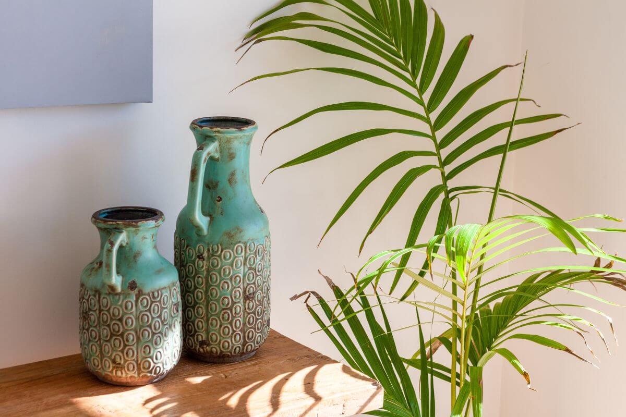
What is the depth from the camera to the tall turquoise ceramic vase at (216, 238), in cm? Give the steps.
Opposite edges: (222, 116), (222, 361)
Actual size parallel to the image plane ≈ 37.6 cm
Size in pixels = 361 - 116 = 245 px
Focal length ≈ 1360 px
Depth = focal length · actual size / size in pixels = 1360 · 37.6 / 245 = 208.7 cm
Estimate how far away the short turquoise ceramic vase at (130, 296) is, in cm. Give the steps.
Opposite edges: (130, 206), (130, 386)
Actual size parallel to the image plane ≈ 26.4 cm
Size in pixels = 386 - 206 = 180 px
Depth = focal length · actual size / size in pixels = 1360 · 26.4 / 180 = 199.5 cm
